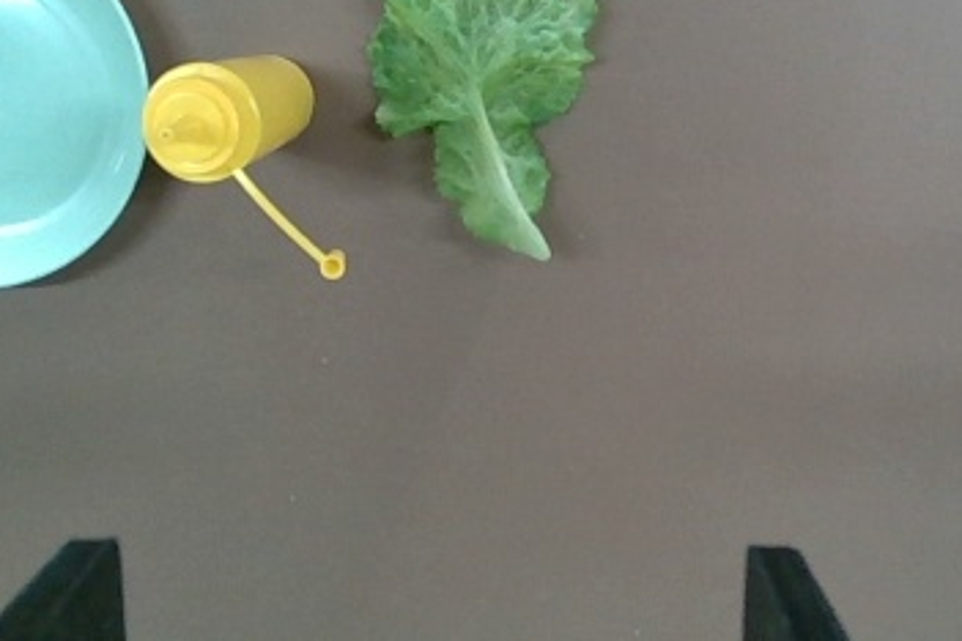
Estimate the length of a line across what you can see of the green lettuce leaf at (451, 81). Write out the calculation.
Real span ≈ 10.6 cm
Opposite edges: (372, 69), (575, 100)
Span in the image = √((575 - 372)² + (100 - 69)²) = 205 px
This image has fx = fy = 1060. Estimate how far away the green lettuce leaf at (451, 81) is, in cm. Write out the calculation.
Depth = focal length · real span / span in the image = 1060 · 10.6 / 205 = 54.8 cm
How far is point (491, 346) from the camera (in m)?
0.578
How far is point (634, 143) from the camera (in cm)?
55.9
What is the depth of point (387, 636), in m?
0.606
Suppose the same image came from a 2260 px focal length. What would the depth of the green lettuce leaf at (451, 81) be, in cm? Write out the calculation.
Depth = focal length · real span / span in the image = 2260 · 10.6 / 205 = 116.9 cm
